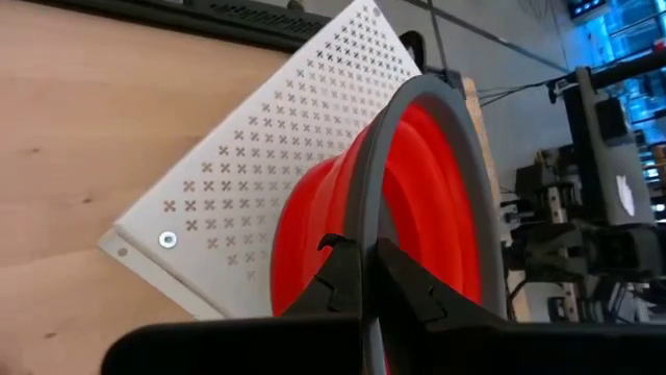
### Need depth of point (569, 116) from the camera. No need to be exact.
Estimated at 97 cm.

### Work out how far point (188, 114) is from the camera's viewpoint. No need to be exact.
Close to 34 cm.

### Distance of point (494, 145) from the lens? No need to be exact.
Close to 280 cm.

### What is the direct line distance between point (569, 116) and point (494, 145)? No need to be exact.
Best guess: 195 cm.

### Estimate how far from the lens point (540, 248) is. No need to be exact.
Depth: 42 cm.

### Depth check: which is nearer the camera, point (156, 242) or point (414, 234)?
It's point (156, 242).

